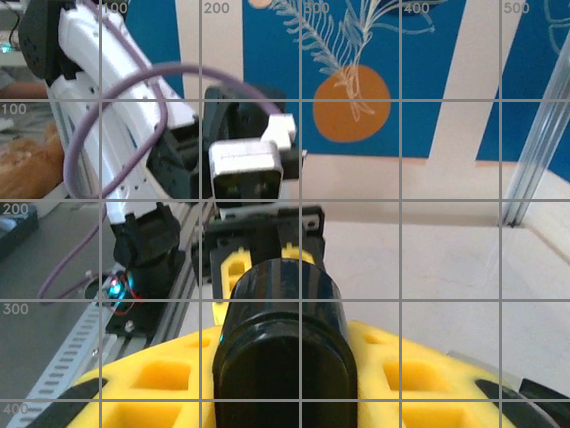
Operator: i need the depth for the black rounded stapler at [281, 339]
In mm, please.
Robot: I'd estimate 62 mm.
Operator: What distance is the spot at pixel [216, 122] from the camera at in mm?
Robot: The spot at pixel [216, 122] sits about 297 mm away.
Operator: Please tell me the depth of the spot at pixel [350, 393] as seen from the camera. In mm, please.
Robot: 61 mm, roughly.
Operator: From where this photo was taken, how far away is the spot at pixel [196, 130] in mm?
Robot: Roughly 364 mm.
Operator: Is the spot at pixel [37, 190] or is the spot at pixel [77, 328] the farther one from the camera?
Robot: The spot at pixel [37, 190] lies farther out.
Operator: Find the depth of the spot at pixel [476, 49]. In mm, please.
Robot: Around 680 mm.
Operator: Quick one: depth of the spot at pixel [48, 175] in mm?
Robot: About 750 mm.
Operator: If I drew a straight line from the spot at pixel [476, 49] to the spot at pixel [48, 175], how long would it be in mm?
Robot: My estimate is 919 mm.
